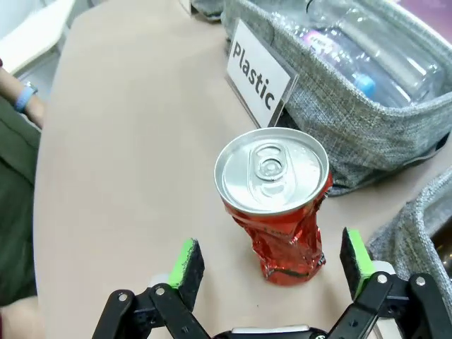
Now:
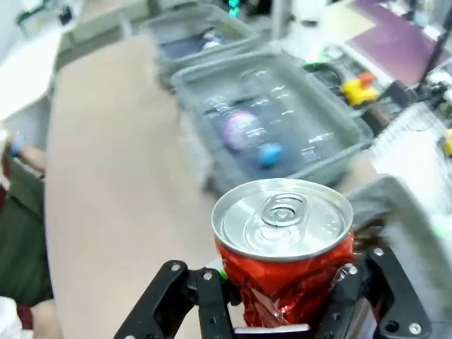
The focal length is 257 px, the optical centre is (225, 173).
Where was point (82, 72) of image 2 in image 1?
[98, 14]
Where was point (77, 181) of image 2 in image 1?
[79, 129]
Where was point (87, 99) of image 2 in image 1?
[102, 37]
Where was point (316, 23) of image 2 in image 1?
out of view
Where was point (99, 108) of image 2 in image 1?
[117, 43]
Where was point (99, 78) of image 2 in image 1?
[118, 16]
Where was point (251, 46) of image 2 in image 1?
out of view
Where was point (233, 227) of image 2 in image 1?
moved
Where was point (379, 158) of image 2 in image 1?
out of view
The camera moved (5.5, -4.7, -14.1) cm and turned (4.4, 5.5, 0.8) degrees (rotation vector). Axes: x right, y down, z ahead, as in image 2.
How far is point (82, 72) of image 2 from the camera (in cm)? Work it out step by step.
In image 1: (98, 14)
Lens distortion: too large to triangulate
Depth by eye ≈ 60.1 cm
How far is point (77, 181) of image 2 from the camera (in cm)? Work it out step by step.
In image 1: (79, 129)
Lens distortion: too large to triangulate
Depth by eye ≈ 41.7 cm
